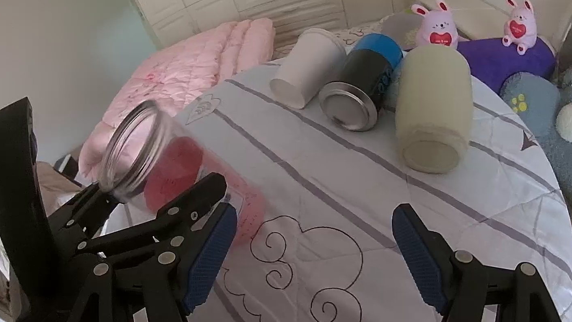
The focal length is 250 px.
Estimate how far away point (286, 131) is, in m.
0.290
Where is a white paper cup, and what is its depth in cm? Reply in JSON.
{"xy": [307, 68], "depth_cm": 28.9}
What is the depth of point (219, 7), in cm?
165.2
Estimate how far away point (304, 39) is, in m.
0.311
